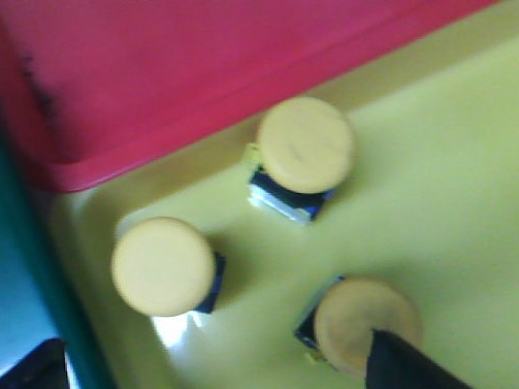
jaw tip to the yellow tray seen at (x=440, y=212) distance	7.6 inches.
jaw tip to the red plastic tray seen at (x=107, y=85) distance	8.5 inches.
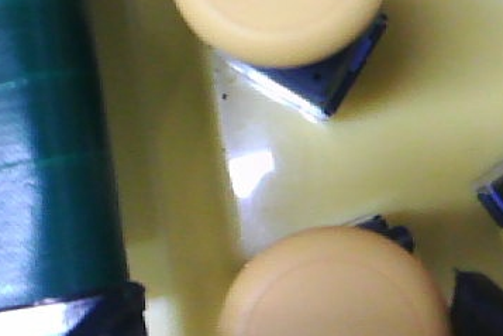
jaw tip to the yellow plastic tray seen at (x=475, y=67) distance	4.1 inches.
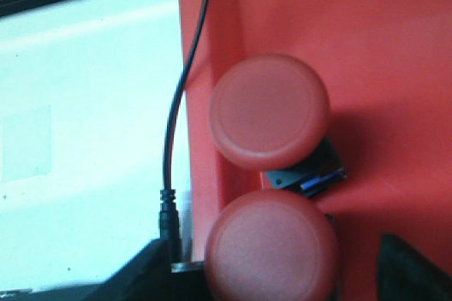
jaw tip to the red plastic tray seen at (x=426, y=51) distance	5.4 inches.
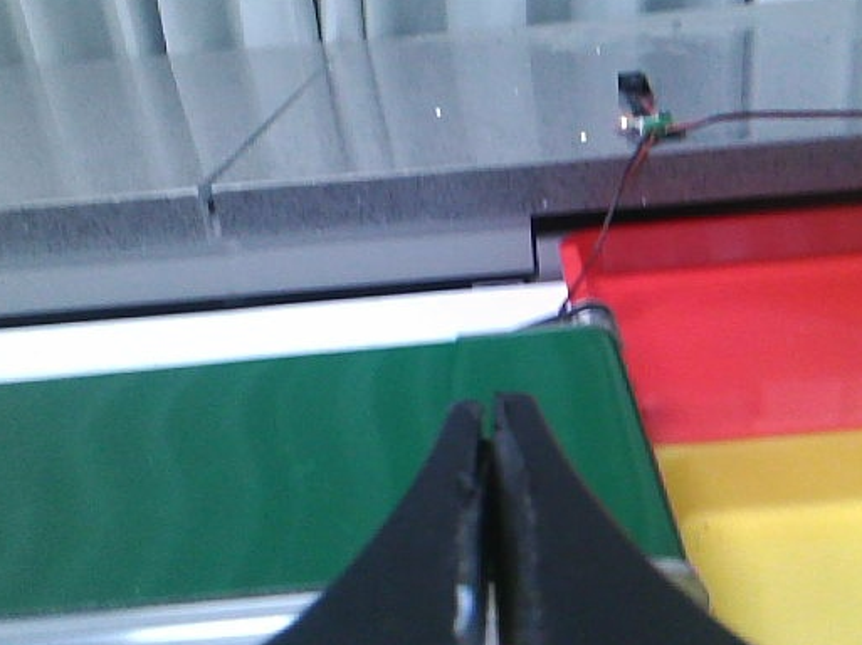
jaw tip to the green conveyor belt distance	9.3 inches.
